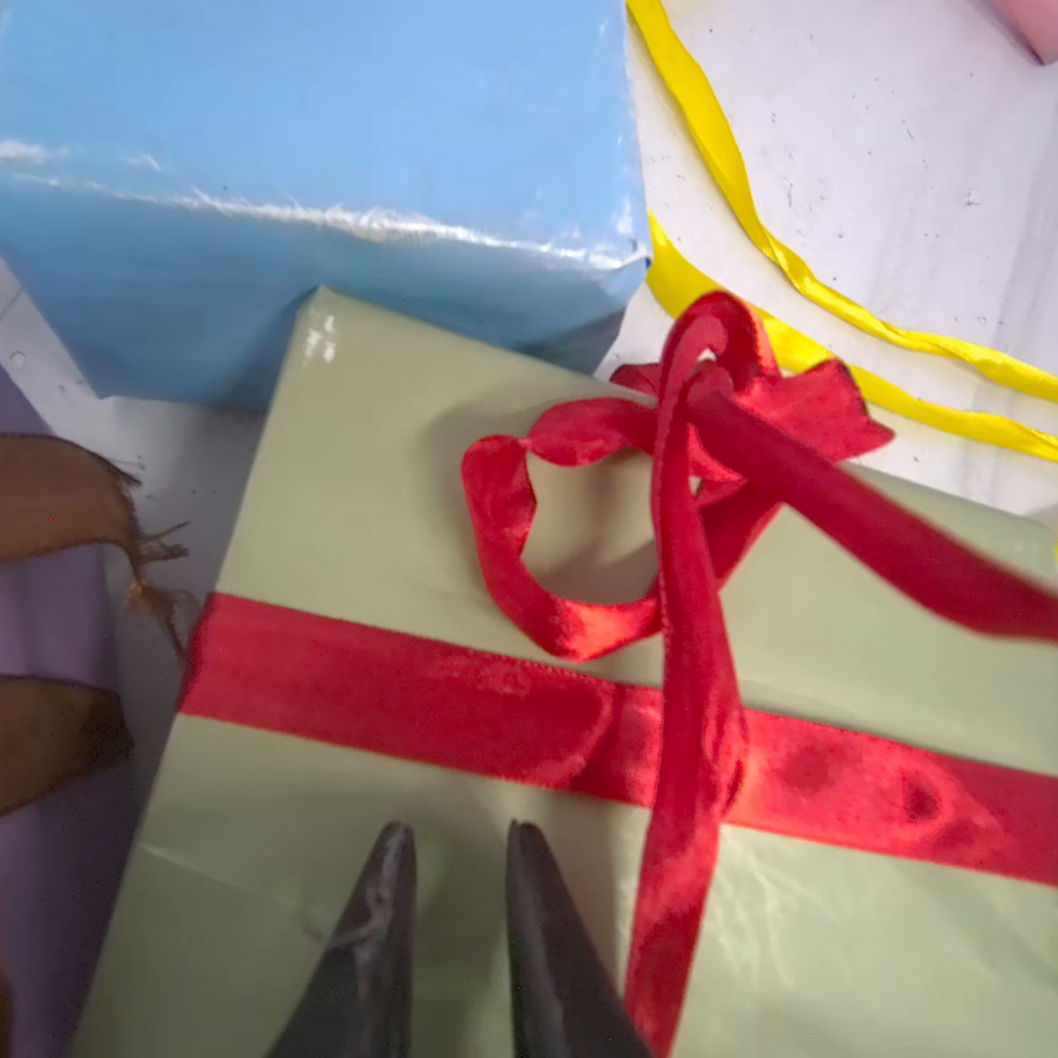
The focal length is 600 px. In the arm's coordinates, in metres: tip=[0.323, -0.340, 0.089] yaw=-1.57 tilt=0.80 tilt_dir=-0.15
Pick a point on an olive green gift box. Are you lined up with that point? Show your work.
Olive green gift box: pixel (391, 514)
Spot straight below the gripper: (469, 854)
Offset right in the image: about -0.014 m
Offset up in the image: about 0.054 m
Image right, in the arm's axes = (cos(yaw), sin(yaw)) = (cos(-1.57), sin(-1.57)) = (0.001, -1.000)
Image up, in the arm's axes = (-sin(yaw), cos(yaw)) = (1.000, 0.001)
Move = offset right * image right + offset up * image up = -0.014 * (0.001, -1.000) + 0.054 * (1.000, 0.001) = (0.054, 0.014) m
Goal = tip + move = (0.323, -0.340) + (0.054, 0.014) = (0.377, -0.326) m
Length of the move = sqrt(0.054^2 + 0.014^2) = 0.056 m
Lined up (within 0.02 m)? 0.056 >= 0.02, so no
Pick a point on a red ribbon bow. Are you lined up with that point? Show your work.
Red ribbon bow: pixel (564, 539)
Spot straight below the gripper: (469, 854)
Offset right in the image: about 0.019 m
Offset up in the image: about 0.051 m
Image right, in the arm's axes = (cos(yaw), sin(yaw)) = (cos(-1.57), sin(-1.57)) = (0.001, -1.000)
Image up, in the arm's axes = (-sin(yaw), cos(yaw)) = (1.000, 0.001)
Move = offset right * image right + offset up * image up = 0.019 * (0.001, -1.000) + 0.051 * (1.000, 0.001) = (0.051, -0.019) m
Goal = tip + move = (0.323, -0.340) + (0.051, -0.019) = (0.374, -0.359) m
Length of the move = sqrt(0.051^2 + (-0.019)^2) = 0.054 m
Lined up (within 0.02 m)? 0.054 >= 0.02, so no
